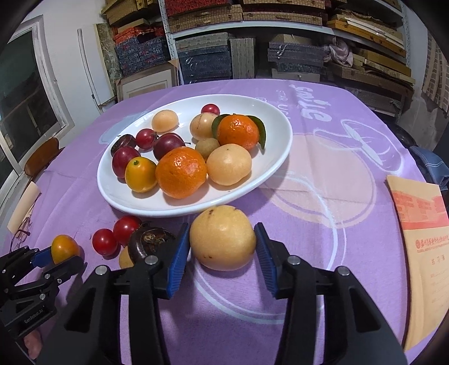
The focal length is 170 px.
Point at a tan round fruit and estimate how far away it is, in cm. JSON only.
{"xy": [222, 233], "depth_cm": 9.8}
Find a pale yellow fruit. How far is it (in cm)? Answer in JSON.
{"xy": [165, 121], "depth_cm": 25.5}
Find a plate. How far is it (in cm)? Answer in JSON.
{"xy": [153, 203], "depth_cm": 16.8}
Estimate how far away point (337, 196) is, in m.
0.15
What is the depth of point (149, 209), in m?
0.16
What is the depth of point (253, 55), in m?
0.95
